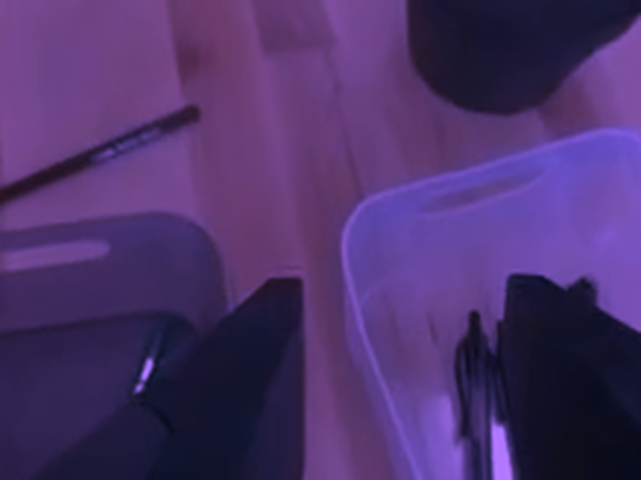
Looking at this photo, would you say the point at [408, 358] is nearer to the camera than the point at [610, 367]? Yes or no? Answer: no
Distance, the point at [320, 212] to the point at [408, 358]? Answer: Somewhere around 79mm.
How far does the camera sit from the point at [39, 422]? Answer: Estimated at 395mm.
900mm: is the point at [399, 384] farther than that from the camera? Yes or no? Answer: no
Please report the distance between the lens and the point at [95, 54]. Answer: Somewhere near 468mm.
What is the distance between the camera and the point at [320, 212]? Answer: It's roughly 444mm from the lens.
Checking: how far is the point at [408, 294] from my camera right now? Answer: Its depth is about 429mm.
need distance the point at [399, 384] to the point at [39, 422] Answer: My estimate is 150mm.
